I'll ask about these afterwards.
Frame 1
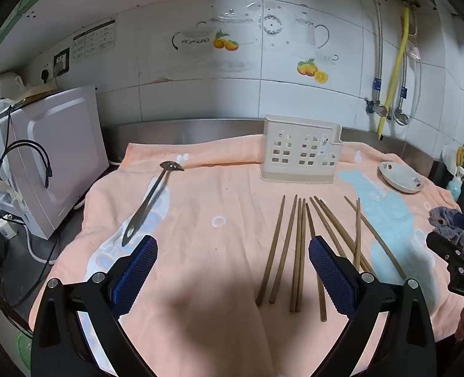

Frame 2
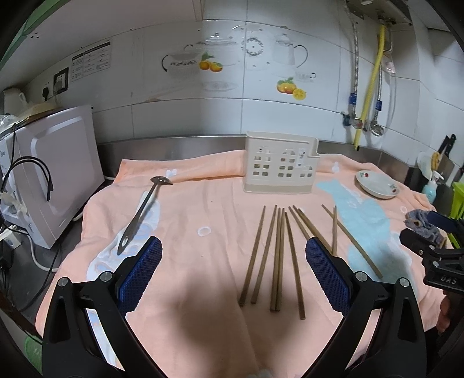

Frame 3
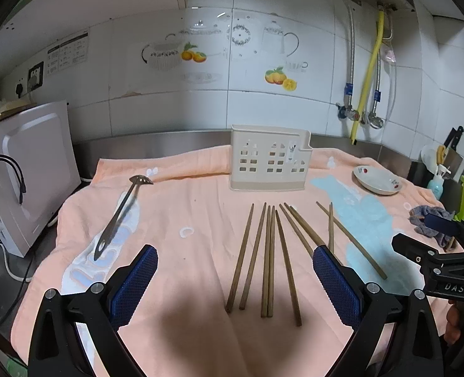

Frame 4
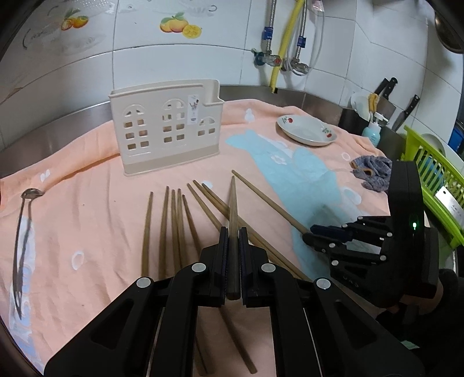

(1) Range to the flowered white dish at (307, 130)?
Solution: Somewhere near 0.510 meters.
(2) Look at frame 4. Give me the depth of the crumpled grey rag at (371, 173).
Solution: Around 0.338 meters.
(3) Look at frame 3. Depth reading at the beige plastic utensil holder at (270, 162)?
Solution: It's about 0.419 meters away.
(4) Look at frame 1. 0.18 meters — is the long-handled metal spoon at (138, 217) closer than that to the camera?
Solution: No
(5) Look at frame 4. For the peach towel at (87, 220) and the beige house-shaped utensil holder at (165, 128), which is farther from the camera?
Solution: That would be the beige house-shaped utensil holder.
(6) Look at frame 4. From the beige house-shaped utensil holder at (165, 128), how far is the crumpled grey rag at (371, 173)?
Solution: Best guess: 0.453 meters.
